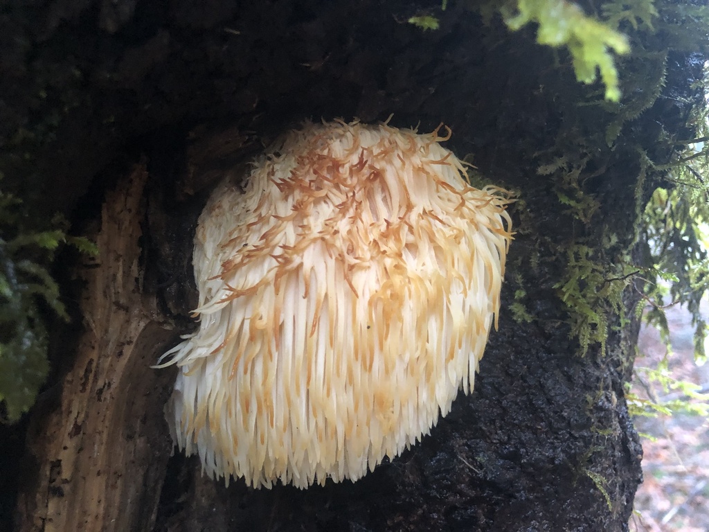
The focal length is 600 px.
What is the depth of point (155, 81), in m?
0.238
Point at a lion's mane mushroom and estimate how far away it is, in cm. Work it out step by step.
Location: (336, 303)
Edge pixels: (217, 476), (444, 139)
Span in the image = √((444 − 217)² + (476 − 139)²) = 406 px
Physical span ≈ 17.0 cm
Distance from the camera = focal length × physical span ÷ span in the image = 600 × 17.0 ÷ 406 = 25.1 cm
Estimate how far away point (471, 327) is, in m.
0.257
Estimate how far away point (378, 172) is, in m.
0.259
